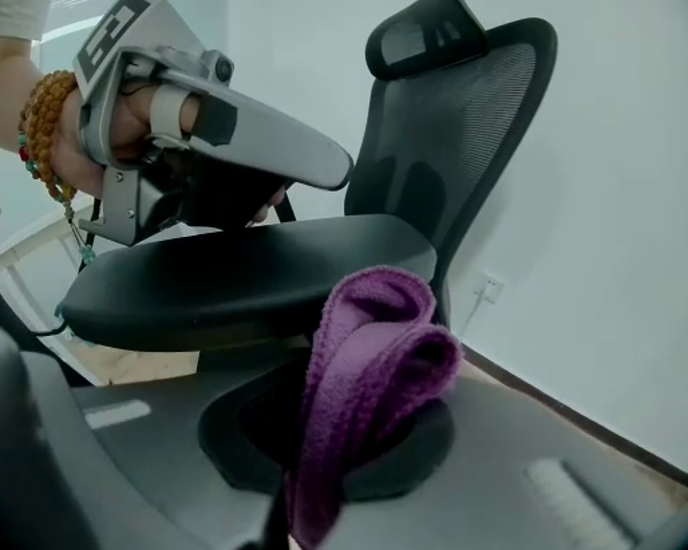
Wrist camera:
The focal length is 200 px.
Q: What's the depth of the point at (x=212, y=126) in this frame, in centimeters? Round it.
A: about 6 centimeters
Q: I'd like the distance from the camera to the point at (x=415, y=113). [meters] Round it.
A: about 0.36 meters
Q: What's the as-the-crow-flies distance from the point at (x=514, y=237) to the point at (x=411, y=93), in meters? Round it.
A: about 0.50 meters
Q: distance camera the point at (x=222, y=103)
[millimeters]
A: about 59 millimeters
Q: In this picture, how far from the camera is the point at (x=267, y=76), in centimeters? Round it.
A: about 93 centimeters
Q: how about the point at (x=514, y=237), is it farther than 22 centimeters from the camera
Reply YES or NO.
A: YES
